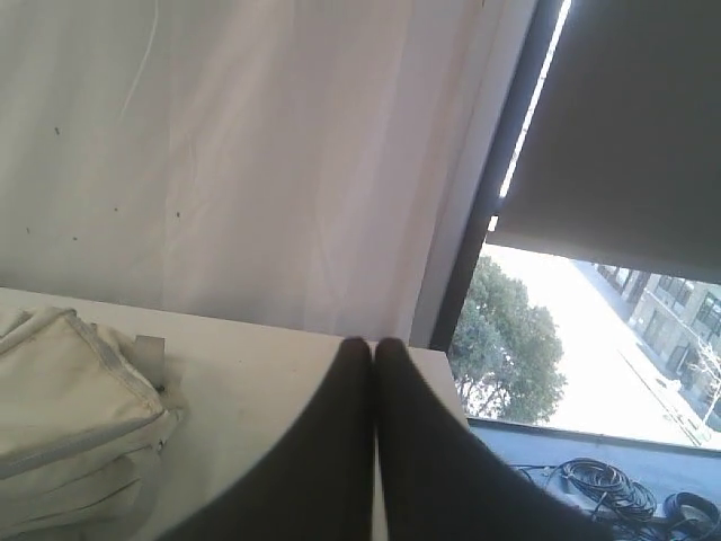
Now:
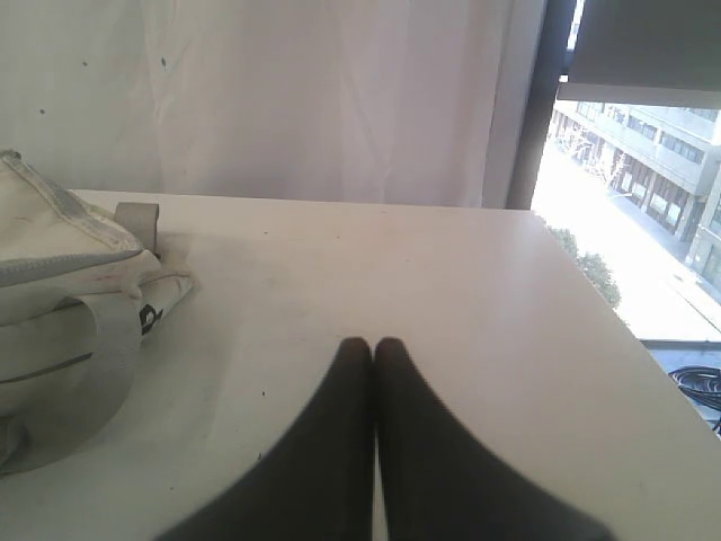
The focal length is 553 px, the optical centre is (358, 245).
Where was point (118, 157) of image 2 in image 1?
[130, 276]
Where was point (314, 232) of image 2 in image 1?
[277, 362]
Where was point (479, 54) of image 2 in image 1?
[418, 233]
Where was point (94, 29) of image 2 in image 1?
[129, 188]
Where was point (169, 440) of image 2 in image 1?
out of view
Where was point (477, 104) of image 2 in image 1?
[413, 267]
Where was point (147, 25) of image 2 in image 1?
[170, 189]
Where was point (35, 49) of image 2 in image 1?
[80, 196]
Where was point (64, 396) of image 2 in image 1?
[109, 515]
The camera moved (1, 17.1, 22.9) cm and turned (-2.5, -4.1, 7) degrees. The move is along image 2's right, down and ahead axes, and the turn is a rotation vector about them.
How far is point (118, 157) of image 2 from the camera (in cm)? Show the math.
In image 1: (130, 276)
Lens distortion: small
Corrected for the turn = (130, 276) rotated by (2.5, 4.1, -7) degrees = (179, 276)
Parallax in y = 276 − 157 = 119 px
Pixels from centre = 276 − 245 = 31 px
Depth = (focal length × move down − pixels from centre × move ahead) ÷ parallax = (553 × 17.1 − 31 × 22.9) ÷ 119 = (9456.3 − 709.9) ÷ 119 = 8746.4 ÷ 119 = 73.5 cm
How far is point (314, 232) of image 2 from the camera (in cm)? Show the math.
In image 1: (277, 362)
Lens distortion: small
Corrected for the turn = (277, 362) rotated by (2.5, 4.1, -7) degrees = (331, 343)
Parallax in y = 343 − 232 = 111 px
Pixels from centre = 343 − 245 = 98 px
Depth = (focal length × move down − pixels from centre × move ahead) ÷ parallax = (553 × 17.1 − 98 × 22.9) ÷ 111 = (9456.3 − 2244.2) ÷ 111 = 7212.1 ÷ 111 = 65.0 cm
